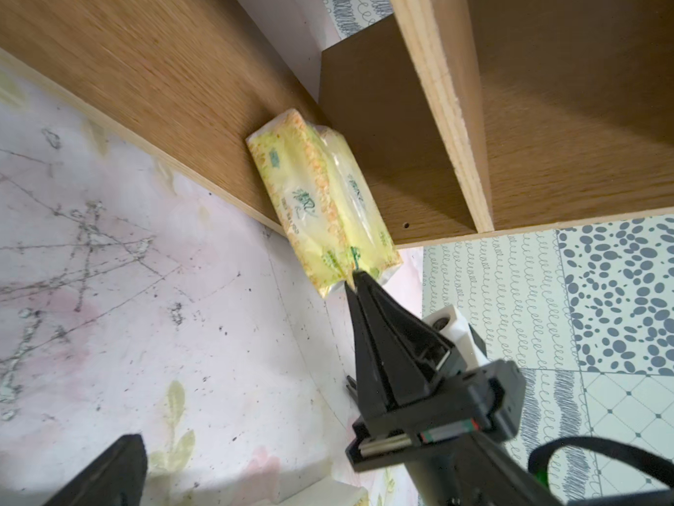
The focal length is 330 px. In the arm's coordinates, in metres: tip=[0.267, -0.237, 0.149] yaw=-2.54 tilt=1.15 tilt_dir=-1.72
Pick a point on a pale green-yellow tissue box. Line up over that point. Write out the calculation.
Pale green-yellow tissue box: pixel (319, 209)
Where the gripper would land: (80, 414)
Error right in the picture ≈ 0.096 m
Error up in the picture ≈ 0.119 m
Picture right, in the arm's axes = (cos(yaw), sin(yaw)) = (cos(-2.54), sin(-2.54)) = (-0.824, -0.566)
Picture up, in the arm's axes = (-sin(yaw), cos(yaw)) = (0.566, -0.824)
Move = error right * picture right + error up * picture up = 0.096 * (-0.824, -0.566) + 0.119 * (0.566, -0.824) = (-0.012, -0.152) m
Goal = tip + move = (0.267, -0.237) + (-0.012, -0.152) = (0.255, -0.389) m
Distance to move = sqrt((-0.012)^2 + (-0.152)^2) = 0.152 m
Lined up to begin with (within 0.02 m)? 0.152 >= 0.02, so no
